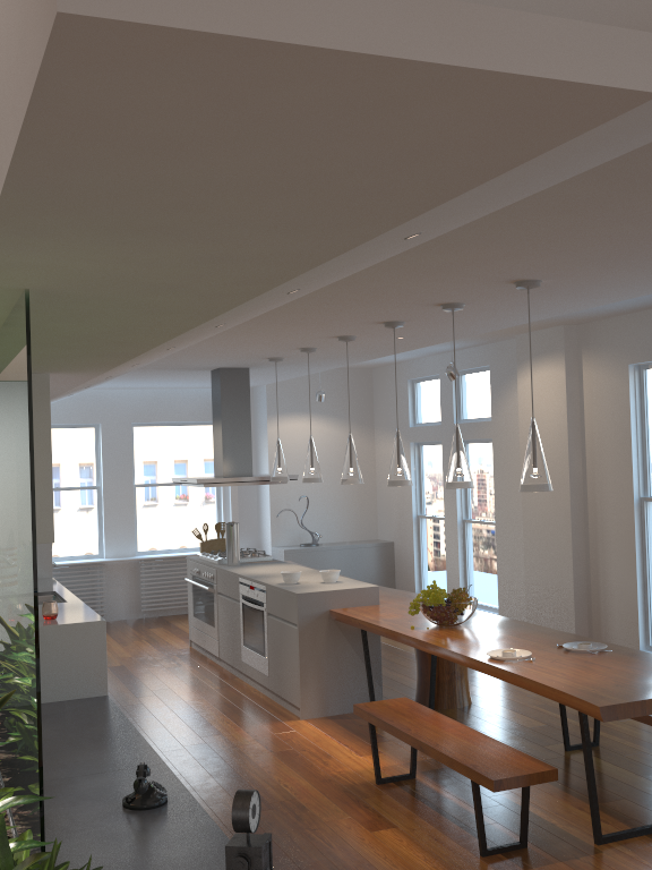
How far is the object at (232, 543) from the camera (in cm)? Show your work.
Endpoints: (231, 521), (233, 565)
True span ~ 36.7 cm
Span in the image = sqrt((233 - 231)**2 + (565 - 521)**2) = 44 px
Focal length ~ 1000 px
Distance = focal length * true span / span in the image = 1000 * 36.7 / 44 = 834.1 cm
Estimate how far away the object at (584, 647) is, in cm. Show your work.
Endpoints: (562, 644), (608, 648)
True span ~ 23.6 cm
Span in the image = sqrt((608 - 562)**2 + (648 - 644)**2) = 46 px
Distance = focal length * true span / span in the image = 1000 * 23.6 / 46 = 513.0 cm
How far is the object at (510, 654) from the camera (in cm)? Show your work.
Endpoints: (488, 655), (532, 653)
True span ~ 22.1 cm
Span in the image = sqrt((532 - 488)**2 + (655 - 653)**2) = 44 px
Distance = focal length * true span / span in the image = 1000 * 22.1 / 44 = 502.3 cm
